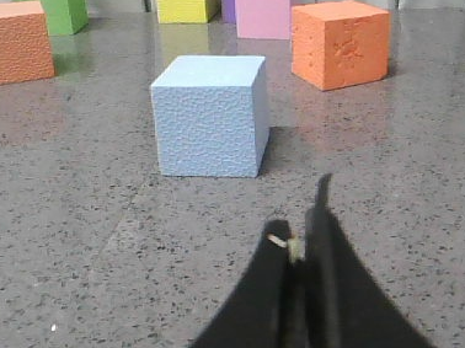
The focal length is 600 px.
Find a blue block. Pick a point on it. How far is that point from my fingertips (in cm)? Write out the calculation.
Where the fingertips would meet: at (306, 263), depth ≈ 11.7 cm
Blue block: at (212, 121), depth ≈ 35.3 cm
Forward = object depth − fingertip depth = 35.3 − 11.7 = 23.6 cm
Right of the fingertips ≈ -4.9 cm
Down from the fingertips ≈ -1.8 cm
Distance = √(forward² + right² + down²) = √(23.6² + (-4.9)² + (-1.8)²) = 24.2 cm
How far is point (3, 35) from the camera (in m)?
0.518
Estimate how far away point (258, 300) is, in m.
0.084
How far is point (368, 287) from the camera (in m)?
0.087
